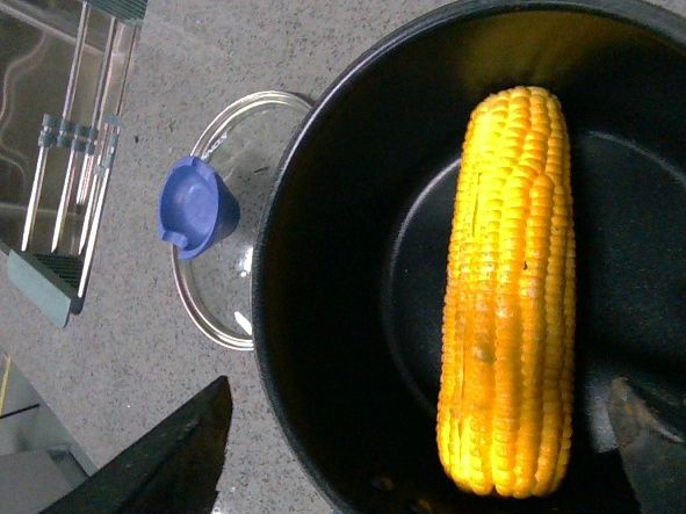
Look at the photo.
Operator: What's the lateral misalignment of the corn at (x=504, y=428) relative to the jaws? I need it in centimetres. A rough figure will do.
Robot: 4 cm to the right
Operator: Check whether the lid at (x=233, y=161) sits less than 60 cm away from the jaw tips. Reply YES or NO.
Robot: YES
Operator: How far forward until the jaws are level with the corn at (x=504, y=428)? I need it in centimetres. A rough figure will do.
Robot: ~4 cm
